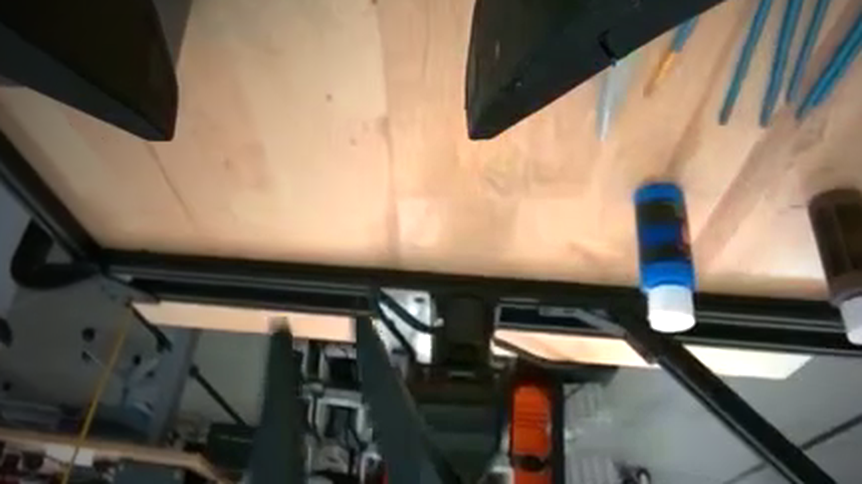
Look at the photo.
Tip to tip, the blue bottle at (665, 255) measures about 0.10 m.
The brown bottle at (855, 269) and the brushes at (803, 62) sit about 0.15 m from each other.
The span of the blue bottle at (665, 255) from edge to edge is 0.03 m.
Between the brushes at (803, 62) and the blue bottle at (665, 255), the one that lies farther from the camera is the blue bottle.
